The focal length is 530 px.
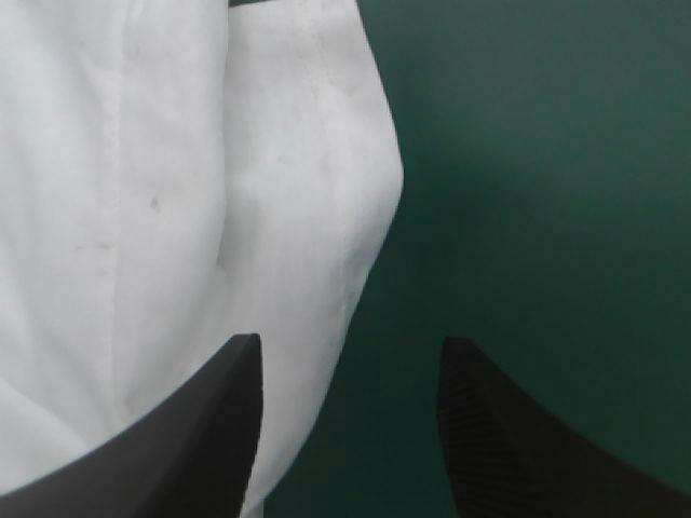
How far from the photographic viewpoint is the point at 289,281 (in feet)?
0.582

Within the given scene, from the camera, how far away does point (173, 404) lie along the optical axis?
88mm

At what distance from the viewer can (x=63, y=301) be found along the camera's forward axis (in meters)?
0.176

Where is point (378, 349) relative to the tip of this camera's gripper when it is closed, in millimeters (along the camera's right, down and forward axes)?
(11, 9, 69)

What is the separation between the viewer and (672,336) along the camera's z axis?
18.0 cm

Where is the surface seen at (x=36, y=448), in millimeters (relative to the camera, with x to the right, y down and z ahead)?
(-112, 78, 196)

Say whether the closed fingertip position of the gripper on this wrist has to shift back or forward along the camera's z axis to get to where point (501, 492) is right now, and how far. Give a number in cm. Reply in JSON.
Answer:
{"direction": "back", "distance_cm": 4.3}

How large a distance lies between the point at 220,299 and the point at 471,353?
0.101m

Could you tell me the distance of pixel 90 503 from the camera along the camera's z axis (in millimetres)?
60

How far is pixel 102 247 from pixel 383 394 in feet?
0.361

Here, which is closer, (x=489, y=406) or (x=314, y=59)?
(x=489, y=406)

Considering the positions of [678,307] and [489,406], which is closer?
[489,406]

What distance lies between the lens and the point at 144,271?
17.4 centimetres

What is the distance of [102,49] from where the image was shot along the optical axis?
163mm

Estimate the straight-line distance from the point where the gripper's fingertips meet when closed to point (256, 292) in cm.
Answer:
6.7

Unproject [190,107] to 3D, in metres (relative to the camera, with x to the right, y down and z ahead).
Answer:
(-0.048, -0.039, 0.166)

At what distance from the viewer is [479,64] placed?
6.43 inches

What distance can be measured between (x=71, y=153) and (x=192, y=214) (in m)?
0.041

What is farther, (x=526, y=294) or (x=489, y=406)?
(x=526, y=294)

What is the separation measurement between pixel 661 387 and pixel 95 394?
19.5 centimetres

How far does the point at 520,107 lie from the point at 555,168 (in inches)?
0.89

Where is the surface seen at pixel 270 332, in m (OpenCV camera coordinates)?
(-0.025, 0.034, 0.182)

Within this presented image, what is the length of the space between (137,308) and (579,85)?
0.513ft

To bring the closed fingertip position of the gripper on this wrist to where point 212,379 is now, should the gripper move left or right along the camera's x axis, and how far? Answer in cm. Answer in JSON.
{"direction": "left", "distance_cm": 2.5}

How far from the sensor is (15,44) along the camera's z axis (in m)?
0.161
